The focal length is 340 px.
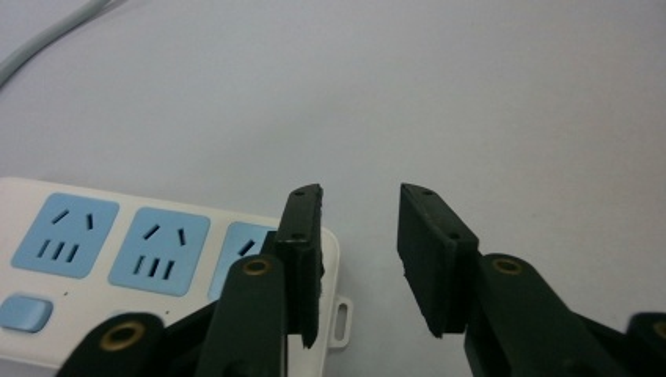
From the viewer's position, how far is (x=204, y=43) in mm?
238

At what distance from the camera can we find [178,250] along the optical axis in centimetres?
14.2

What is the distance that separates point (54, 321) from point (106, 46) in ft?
0.626

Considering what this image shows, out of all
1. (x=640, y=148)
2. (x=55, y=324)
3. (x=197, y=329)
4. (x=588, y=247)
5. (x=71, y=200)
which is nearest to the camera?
(x=197, y=329)

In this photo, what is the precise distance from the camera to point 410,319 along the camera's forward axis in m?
0.160

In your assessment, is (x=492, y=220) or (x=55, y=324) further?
(x=492, y=220)

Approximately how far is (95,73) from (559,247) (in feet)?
0.985

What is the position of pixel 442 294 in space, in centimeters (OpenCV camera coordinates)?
(2.4, 2.3, 7.5)

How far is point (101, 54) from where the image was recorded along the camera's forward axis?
9.14 inches

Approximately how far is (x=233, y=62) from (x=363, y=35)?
94 millimetres

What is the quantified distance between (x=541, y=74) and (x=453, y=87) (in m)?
0.064

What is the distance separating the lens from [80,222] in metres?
0.147

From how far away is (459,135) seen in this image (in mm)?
206

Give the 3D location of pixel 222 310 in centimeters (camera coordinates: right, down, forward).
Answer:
(-2.0, 2.2, 6.0)

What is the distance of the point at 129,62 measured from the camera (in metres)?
0.229

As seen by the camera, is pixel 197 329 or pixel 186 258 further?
pixel 186 258

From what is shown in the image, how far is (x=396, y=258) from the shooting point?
17.2cm

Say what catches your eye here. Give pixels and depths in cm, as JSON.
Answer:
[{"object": "white table", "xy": [473, 102], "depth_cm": 21.9}, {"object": "power strip", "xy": [148, 259], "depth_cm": 14.0}]
